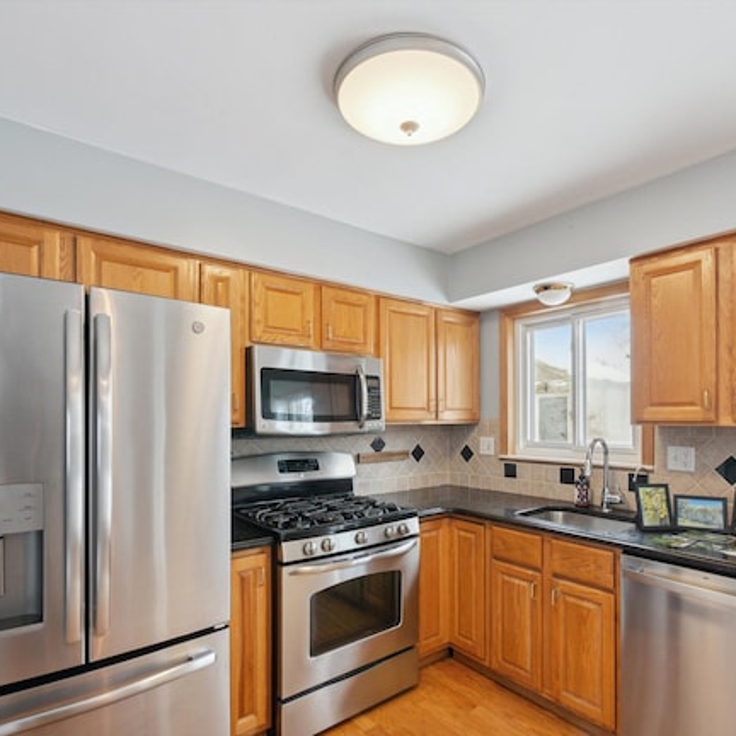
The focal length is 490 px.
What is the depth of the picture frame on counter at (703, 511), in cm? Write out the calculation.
Endpoints: (673, 511), (727, 515)
Actual size: about 23.9 cm
Size in the image = sqrt((727 - 673)^2 + (515 - 511)^2) = 54 px
Depth = focal length * actual size / size in the image = 490 * 23.9 / 54 = 216.9 cm
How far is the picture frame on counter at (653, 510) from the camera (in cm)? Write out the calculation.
Endpoints: (653, 483), (653, 531)
Actual size: about 21.7 cm
Size in the image = 531 - 483 = 48 px
Depth = focal length * actual size / size in the image = 490 * 21.7 / 48 = 221.5 cm
